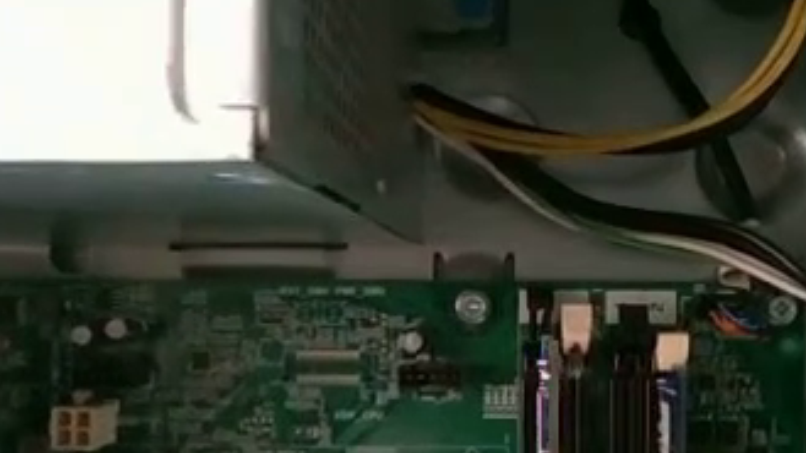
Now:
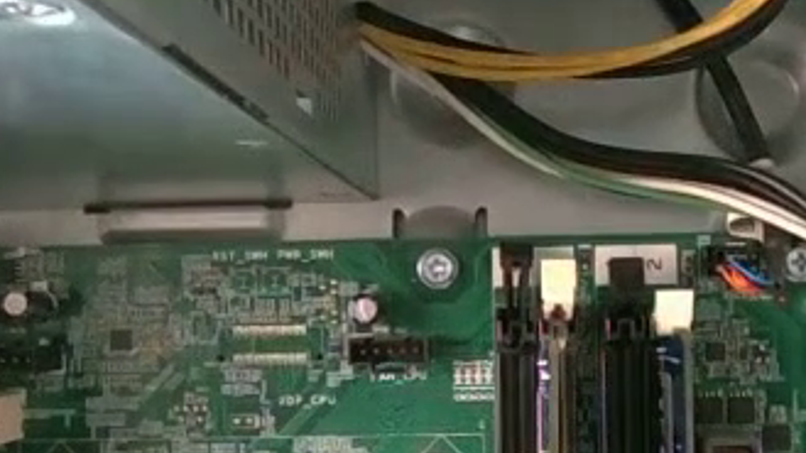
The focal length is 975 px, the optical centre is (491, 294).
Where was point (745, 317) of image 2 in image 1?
[734, 353]
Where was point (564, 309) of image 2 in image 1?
[581, 347]
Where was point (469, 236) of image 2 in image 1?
[499, 279]
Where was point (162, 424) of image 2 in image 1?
[234, 433]
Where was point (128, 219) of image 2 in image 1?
[205, 256]
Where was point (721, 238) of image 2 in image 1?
[714, 287]
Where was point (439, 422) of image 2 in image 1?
[471, 437]
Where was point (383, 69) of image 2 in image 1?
[430, 135]
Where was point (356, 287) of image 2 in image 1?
[403, 321]
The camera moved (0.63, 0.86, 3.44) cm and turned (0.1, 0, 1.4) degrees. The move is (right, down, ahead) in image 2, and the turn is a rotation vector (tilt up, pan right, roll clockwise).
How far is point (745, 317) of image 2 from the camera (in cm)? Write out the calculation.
In image 1: (734, 353)
Lens distortion: small
Without the rotation = (734, 353) rotated by (-0.1, 0, -1.4) degrees = (735, 349)
Parallax in y = 349 - 317 = 32 px
Pixels from centre = 349 - 294 = 55 px
Depth = (focal length · move down - pixels from centre · move ahead) / parallax = (975 · 0.86 - 55 · 3.44) / 32 = (838.5 - 189.2) / 32 = 649.3 / 32 = 20.3 cm
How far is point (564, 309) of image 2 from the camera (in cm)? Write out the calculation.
In image 1: (581, 347)
Lens distortion: small
Without the rotation = (581, 347) rotated by (-0.1, 0, -1.4) degrees = (582, 346)
Parallax in y = 346 - 309 = 37 px
Pixels from centre = 346 - 294 = 52 px
Depth = (focal length · move down - pixels from centre · move ahead) / parallax = (975 · 0.86 - 52 · 3.44) / 37 = (838.5 - 178.88) / 37 = 659.62 / 37 = 17.8 cm
